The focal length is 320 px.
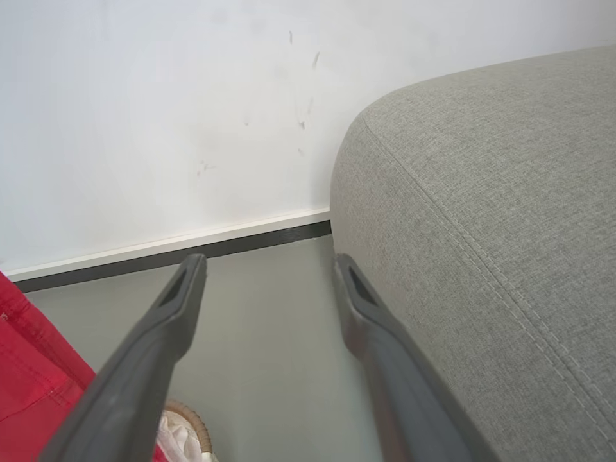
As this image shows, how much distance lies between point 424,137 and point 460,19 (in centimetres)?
31.2

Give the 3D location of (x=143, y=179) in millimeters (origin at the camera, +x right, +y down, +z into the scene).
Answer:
(-290, -91, 528)

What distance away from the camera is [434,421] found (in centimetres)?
5.5

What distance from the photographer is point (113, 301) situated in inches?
23.59

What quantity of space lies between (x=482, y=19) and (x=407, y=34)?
0.363ft

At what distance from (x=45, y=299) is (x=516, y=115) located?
859mm

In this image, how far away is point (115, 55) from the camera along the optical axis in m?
0.42

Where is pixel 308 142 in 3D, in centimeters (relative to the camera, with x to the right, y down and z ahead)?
(0.0, -15.1, 54.5)

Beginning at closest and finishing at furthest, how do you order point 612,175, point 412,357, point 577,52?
point 412,357 → point 612,175 → point 577,52

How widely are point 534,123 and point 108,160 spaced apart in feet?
1.85

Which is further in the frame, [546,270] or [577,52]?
[577,52]

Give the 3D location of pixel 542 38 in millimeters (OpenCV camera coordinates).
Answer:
(357, -293, 506)

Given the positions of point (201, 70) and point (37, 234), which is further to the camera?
point (37, 234)

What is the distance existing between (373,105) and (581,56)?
196mm

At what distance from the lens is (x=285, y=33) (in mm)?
443

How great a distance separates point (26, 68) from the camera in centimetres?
40.0

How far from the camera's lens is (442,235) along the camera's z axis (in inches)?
8.80

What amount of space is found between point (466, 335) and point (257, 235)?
500 millimetres

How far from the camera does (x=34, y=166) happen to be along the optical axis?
0.48 metres

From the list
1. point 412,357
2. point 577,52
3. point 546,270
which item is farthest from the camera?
point 577,52

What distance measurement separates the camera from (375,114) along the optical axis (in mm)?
356

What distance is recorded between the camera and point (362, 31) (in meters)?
0.46

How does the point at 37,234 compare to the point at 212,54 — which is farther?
the point at 37,234
